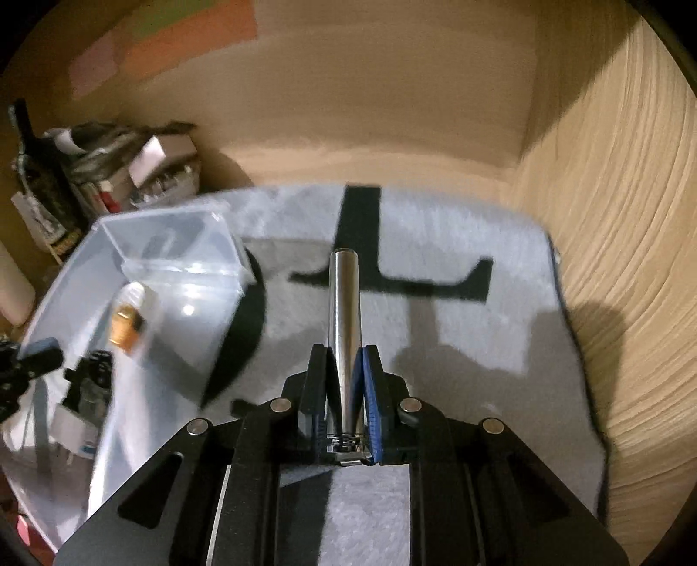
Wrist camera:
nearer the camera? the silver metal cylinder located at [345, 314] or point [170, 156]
the silver metal cylinder located at [345, 314]
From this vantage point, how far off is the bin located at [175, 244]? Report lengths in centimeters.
19.1 cm
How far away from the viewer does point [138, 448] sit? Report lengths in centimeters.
10.8 cm
